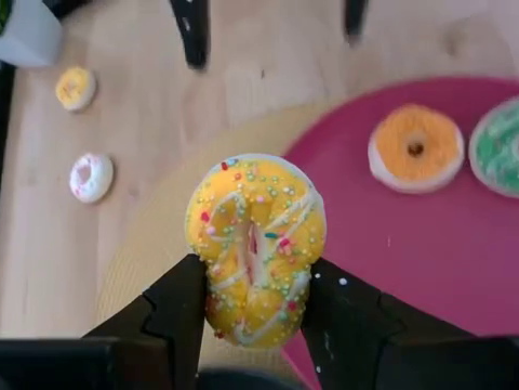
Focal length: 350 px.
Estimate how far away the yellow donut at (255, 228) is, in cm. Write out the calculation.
Actual span ≈ 4.8 cm
Edge pixels: (243, 344), (262, 155)
Span in the image = √((262 - 243)² + (344 - 155)²) = 190 px
Depth = focal length · actual span / span in the image = 350 · 4.8 / 190 = 8.8 cm
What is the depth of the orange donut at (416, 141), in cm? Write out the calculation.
Actual span ≈ 4.8 cm
Edge pixels: (396, 190), (436, 111)
Span in the image = √((436 - 396)² + (190 - 111)²) = 89 px
Depth = focal length · actual span / span in the image = 350 · 4.8 / 89 = 18.9 cm
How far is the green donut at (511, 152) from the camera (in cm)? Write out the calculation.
Actual span ≈ 4.9 cm
Edge pixels: (513, 99), (513, 196)
Span in the image = 196 - 99 = 97 px
Depth = focal length · actual span / span in the image = 350 · 4.9 / 97 = 17.7 cm
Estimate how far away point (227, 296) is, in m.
0.088
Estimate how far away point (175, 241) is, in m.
0.282
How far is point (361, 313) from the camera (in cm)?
6.6
